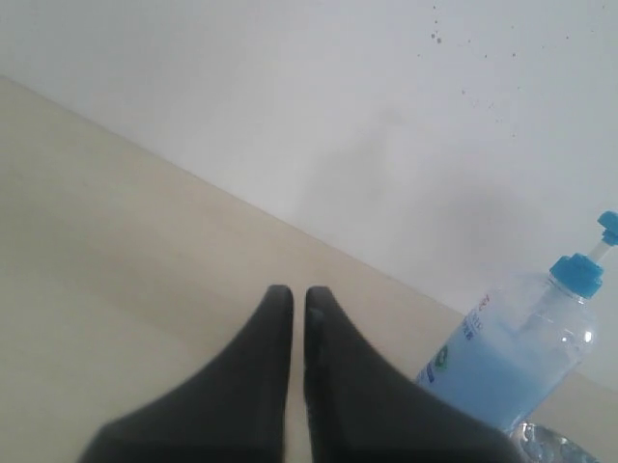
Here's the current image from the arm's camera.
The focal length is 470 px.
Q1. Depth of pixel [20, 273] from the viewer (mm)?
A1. 371 millimetres.

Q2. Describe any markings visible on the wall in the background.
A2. The pale wall has a few small dark specks on it.

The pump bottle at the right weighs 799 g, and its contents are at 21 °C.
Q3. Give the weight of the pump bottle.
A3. 799 g

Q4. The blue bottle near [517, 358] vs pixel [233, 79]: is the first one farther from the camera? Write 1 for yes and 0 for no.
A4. 0

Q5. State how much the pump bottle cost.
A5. Can't tell from the photo.

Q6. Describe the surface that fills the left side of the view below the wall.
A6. A plain, flat beige surface.

